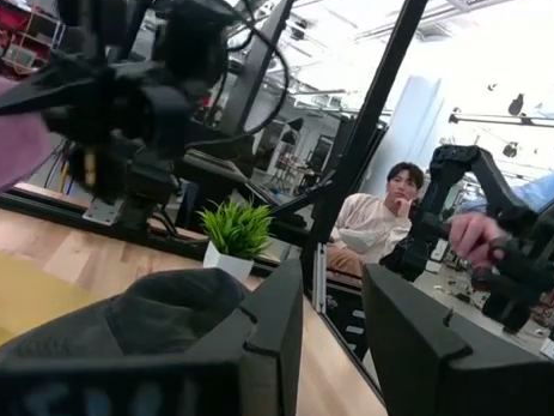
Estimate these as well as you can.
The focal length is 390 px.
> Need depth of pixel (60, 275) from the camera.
40.2 centimetres
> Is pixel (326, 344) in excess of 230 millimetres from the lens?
Yes
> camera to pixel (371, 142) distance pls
77.2 centimetres
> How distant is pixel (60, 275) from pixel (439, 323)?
41.8 centimetres
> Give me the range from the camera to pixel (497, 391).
4.5 centimetres
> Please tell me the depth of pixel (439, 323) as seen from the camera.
6.9 centimetres
